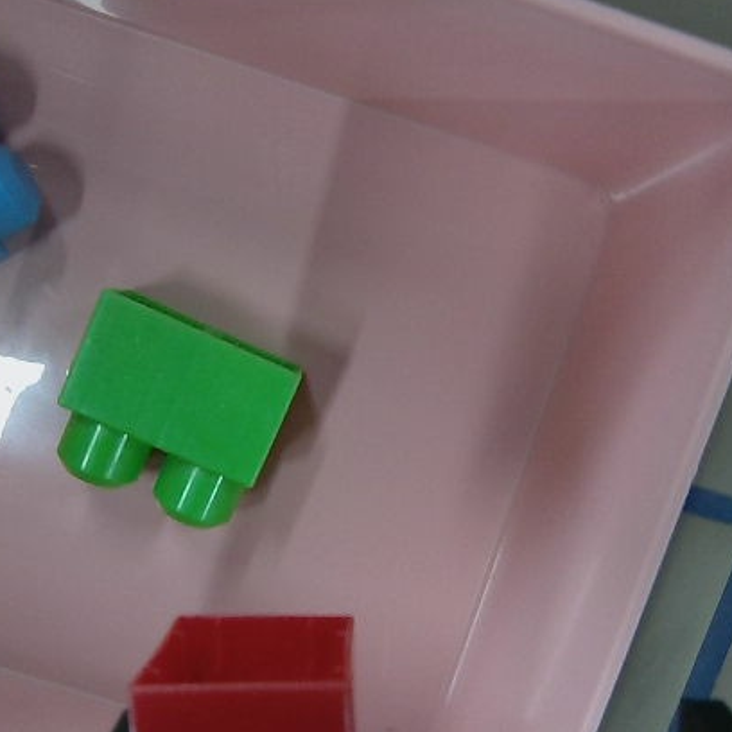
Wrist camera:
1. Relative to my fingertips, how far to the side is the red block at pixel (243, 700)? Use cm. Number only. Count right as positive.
-2.8
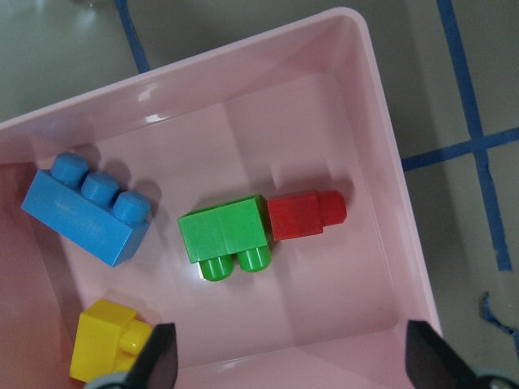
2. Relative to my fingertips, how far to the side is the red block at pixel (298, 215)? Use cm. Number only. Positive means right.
1.5
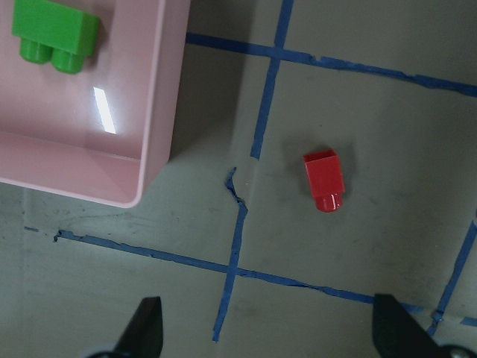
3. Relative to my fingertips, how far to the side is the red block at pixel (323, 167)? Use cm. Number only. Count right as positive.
6.6
